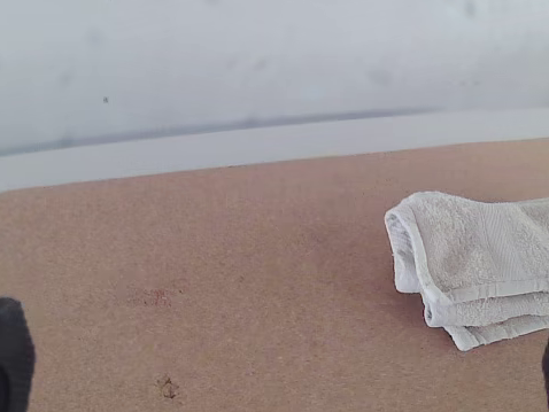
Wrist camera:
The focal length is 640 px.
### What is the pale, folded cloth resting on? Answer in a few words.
On the brown surface

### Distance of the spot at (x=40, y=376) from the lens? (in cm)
34.9

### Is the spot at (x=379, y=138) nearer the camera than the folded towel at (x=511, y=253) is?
no

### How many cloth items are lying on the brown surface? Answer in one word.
One

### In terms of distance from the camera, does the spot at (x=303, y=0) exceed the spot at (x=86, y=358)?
yes

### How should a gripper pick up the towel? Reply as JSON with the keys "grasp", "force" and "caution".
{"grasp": "pinch all the layers together at the near end", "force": "gentle but firm", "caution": "lift slowly so it does not unfold"}

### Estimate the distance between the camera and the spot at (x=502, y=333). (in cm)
42.9

